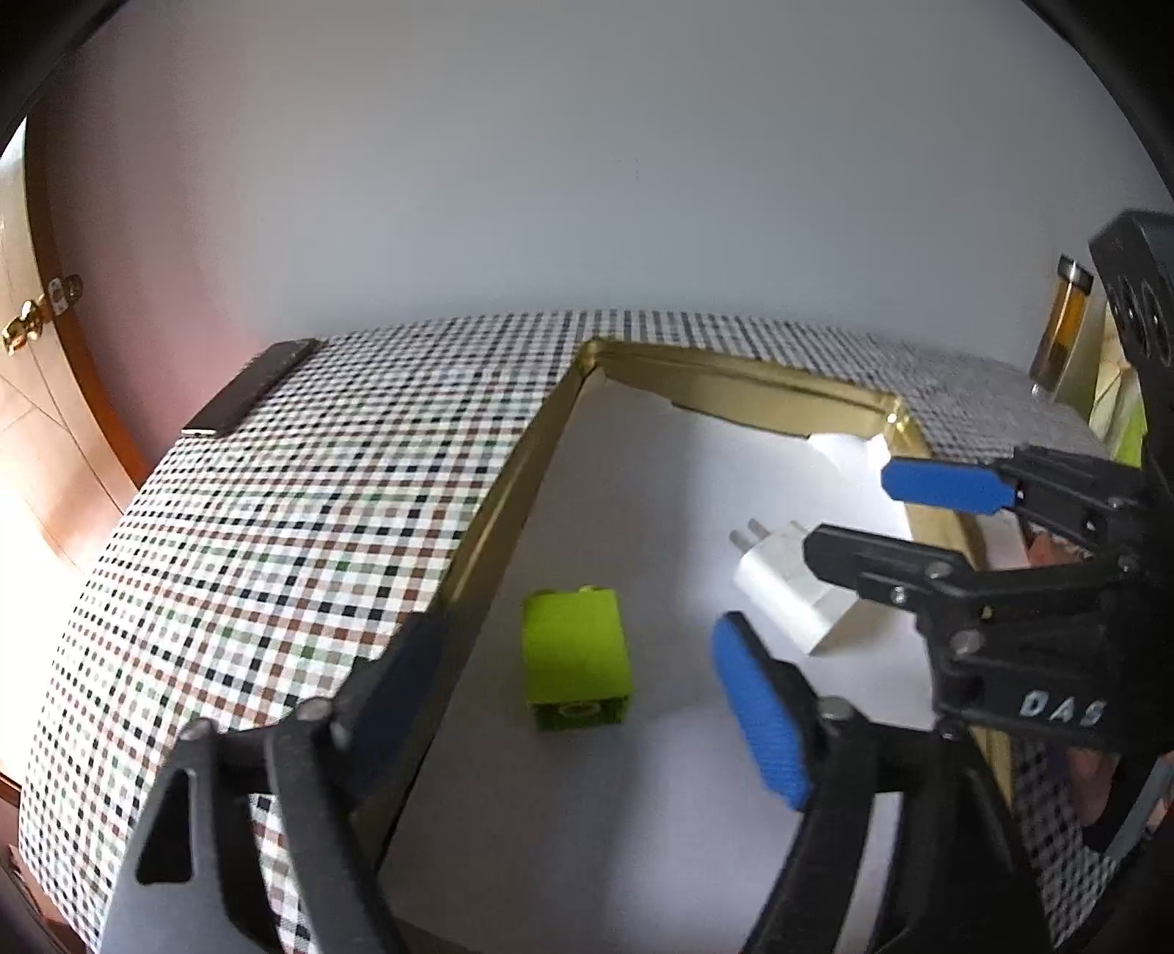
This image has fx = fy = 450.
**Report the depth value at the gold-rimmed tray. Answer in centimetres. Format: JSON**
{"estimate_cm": 17.6}

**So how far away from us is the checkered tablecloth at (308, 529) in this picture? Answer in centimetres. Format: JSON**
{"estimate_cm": 21.2}

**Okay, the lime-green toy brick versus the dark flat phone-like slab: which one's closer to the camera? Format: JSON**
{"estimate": "lime-green toy brick"}

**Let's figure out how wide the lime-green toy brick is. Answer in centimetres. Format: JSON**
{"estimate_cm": 3.1}

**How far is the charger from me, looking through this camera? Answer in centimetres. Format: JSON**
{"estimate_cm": 15.2}

